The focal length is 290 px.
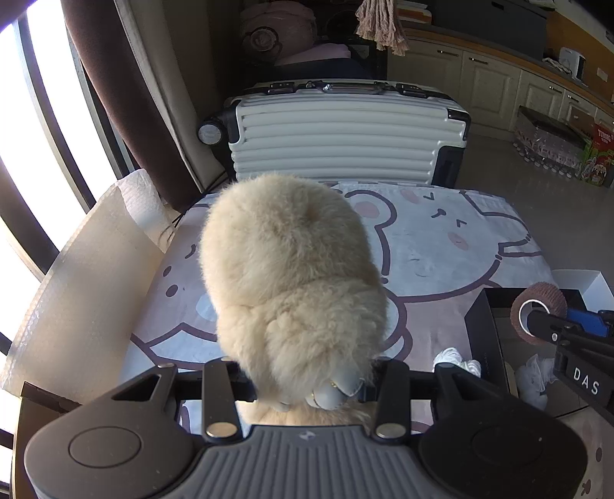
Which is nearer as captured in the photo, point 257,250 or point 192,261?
point 257,250

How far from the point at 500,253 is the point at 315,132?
40.5cm

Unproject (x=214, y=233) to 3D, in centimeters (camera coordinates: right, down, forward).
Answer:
(-3.6, -1.9, 10.9)

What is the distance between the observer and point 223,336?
106 millimetres

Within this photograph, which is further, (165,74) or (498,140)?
(498,140)

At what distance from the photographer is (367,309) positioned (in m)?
0.098

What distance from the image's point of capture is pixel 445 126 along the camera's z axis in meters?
0.447

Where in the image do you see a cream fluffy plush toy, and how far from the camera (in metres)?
(292, 276), 0.100 metres

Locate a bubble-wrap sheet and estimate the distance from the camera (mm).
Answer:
(88, 292), 347 mm

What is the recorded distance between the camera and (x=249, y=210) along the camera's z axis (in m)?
0.104

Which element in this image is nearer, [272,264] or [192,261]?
[272,264]

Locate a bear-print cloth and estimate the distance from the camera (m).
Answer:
(441,246), 0.445 m

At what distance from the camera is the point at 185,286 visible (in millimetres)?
435

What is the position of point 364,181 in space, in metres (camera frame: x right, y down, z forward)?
(0.116, -0.202, 0.549)

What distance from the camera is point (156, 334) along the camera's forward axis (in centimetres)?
38.7

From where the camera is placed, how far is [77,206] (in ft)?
1.289

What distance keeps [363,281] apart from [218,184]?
1.959ft

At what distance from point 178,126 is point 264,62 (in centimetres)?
33.0

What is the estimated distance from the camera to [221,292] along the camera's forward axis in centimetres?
10.6

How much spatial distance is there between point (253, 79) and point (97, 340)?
2.288 feet
